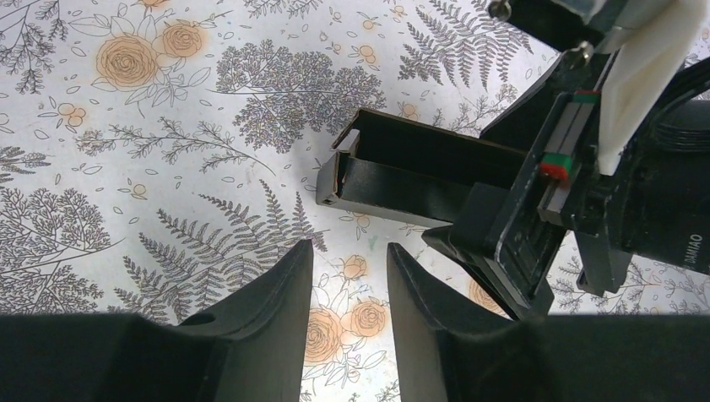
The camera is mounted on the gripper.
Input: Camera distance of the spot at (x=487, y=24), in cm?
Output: The camera is 33.3 cm from the spot at (x=487, y=24).
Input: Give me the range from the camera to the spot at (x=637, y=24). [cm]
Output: The depth is 10.8 cm.
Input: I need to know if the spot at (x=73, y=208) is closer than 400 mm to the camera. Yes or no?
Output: yes
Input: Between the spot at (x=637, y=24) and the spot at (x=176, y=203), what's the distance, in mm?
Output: The distance is about 260 mm.
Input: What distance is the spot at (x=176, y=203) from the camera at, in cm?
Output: I'd estimate 25.3 cm.
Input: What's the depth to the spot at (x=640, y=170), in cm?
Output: It's 12.1 cm away.
